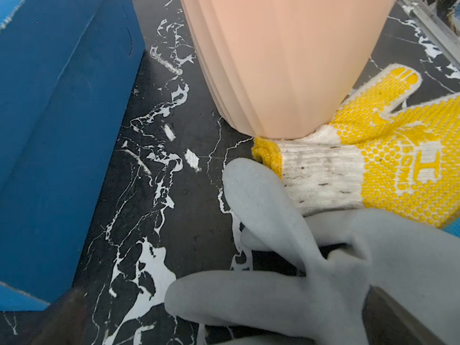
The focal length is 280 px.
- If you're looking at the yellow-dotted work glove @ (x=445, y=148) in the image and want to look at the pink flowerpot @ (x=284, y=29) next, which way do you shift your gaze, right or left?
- Left
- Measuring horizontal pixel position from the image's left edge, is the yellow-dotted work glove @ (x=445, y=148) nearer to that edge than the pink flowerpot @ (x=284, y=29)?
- No
